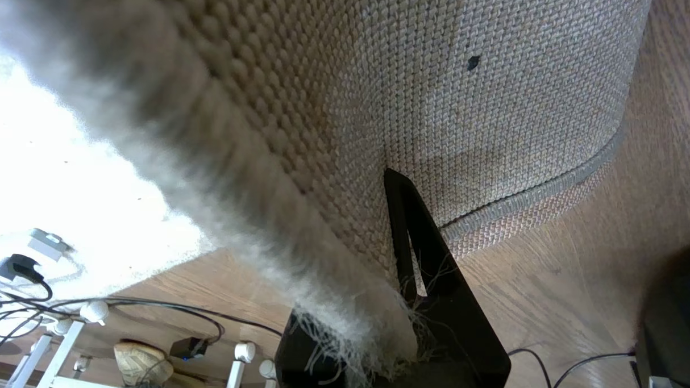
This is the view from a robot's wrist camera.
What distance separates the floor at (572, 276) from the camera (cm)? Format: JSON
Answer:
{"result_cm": 51}
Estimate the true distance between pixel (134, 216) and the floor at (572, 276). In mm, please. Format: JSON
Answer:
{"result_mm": 591}
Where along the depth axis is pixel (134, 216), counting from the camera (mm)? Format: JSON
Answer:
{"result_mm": 463}
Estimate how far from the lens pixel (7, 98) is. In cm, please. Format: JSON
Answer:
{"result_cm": 33}
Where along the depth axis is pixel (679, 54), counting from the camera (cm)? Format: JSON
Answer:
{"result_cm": 26}
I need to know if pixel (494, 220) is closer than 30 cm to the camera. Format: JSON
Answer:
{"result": true}
